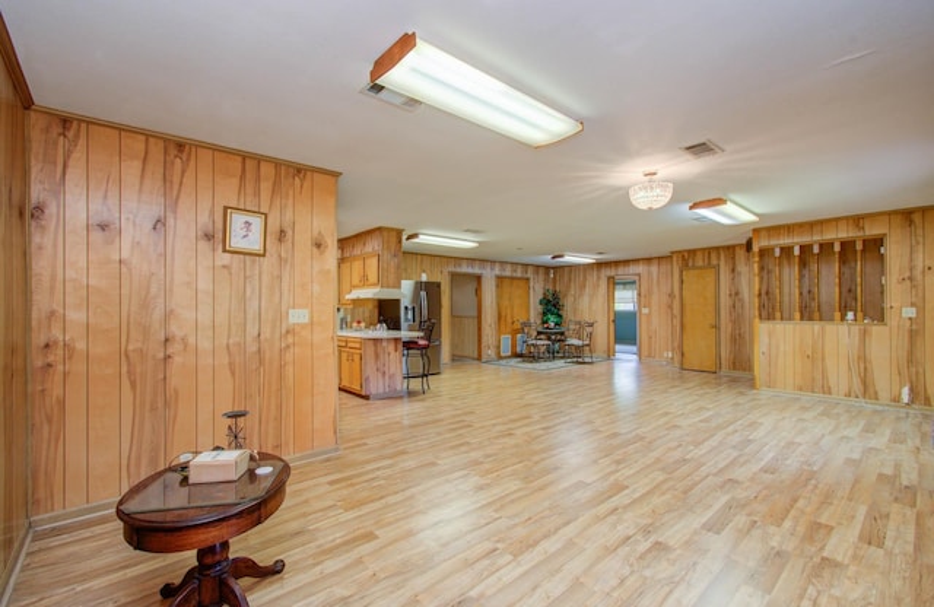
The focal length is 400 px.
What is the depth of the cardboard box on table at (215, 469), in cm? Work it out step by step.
Opposite edges: (187, 468), (249, 464)
Actual size ≈ 26.9 cm
Size in the image = √((249 - 187)² + (468 - 464)²) = 62 px
Distance from the camera = focal length · actual size / size in the image = 400 · 26.9 / 62 = 173.5 cm
